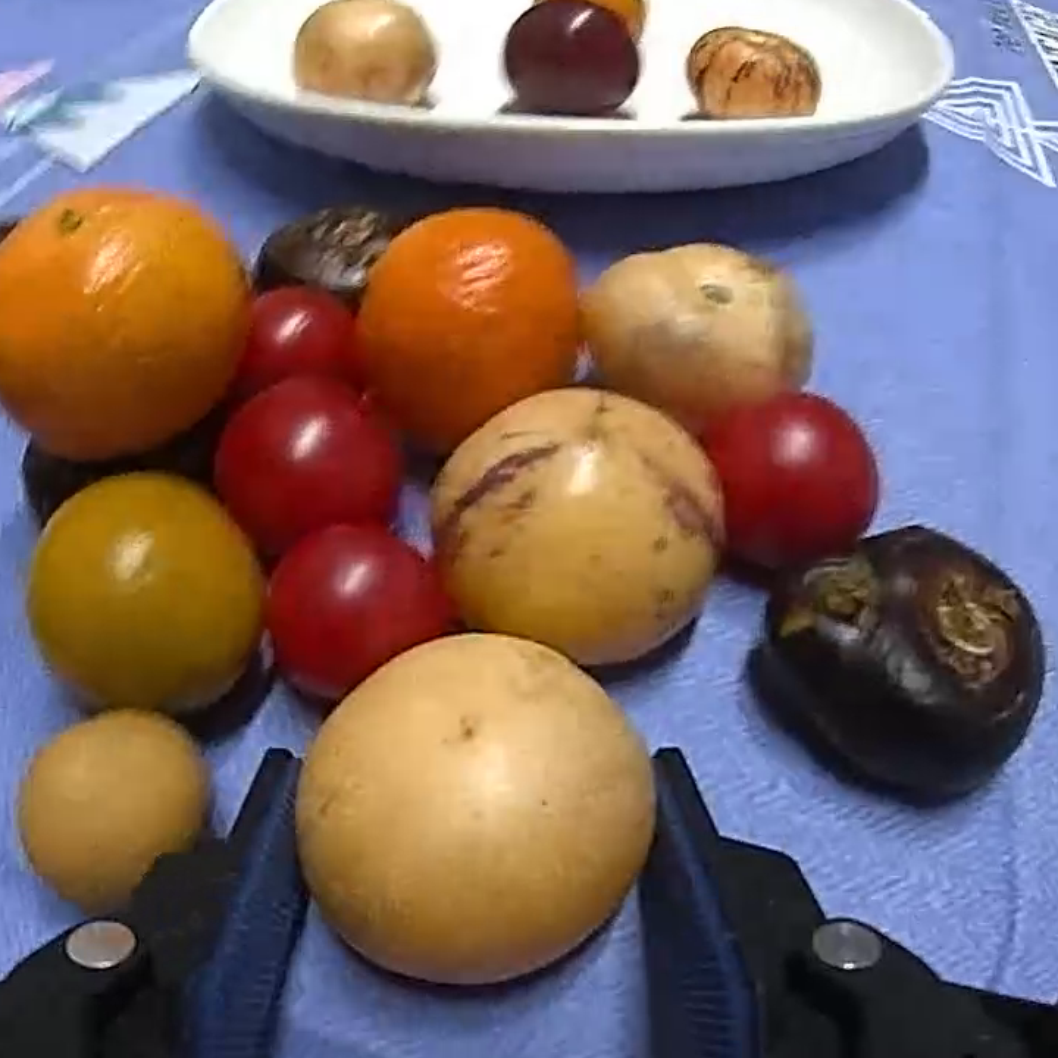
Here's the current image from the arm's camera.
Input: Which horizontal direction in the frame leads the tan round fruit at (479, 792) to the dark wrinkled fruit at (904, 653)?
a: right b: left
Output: a
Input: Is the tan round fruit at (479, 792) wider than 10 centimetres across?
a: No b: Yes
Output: a
